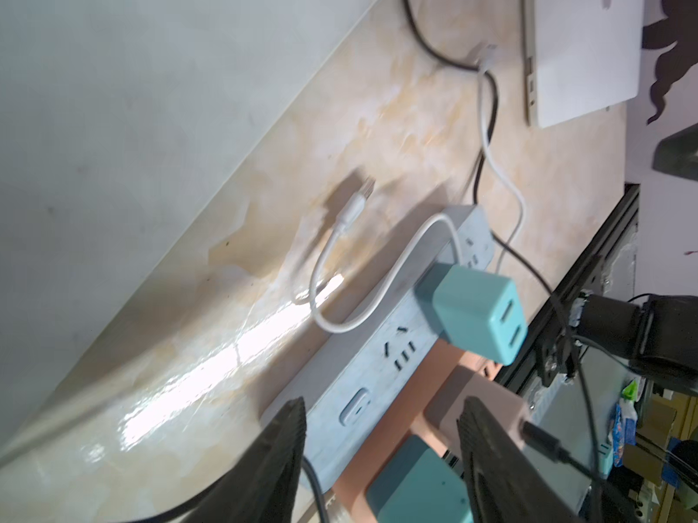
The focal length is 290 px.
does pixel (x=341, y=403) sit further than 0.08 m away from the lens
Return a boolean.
true
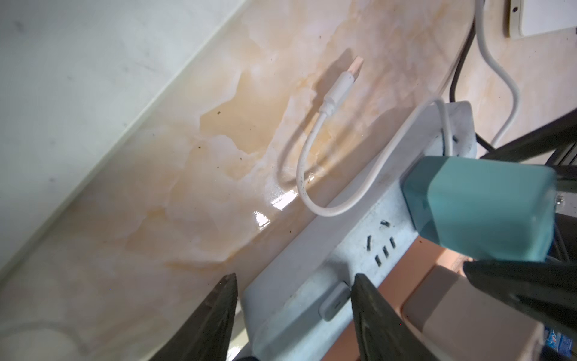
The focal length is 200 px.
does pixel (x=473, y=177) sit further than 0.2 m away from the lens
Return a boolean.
false
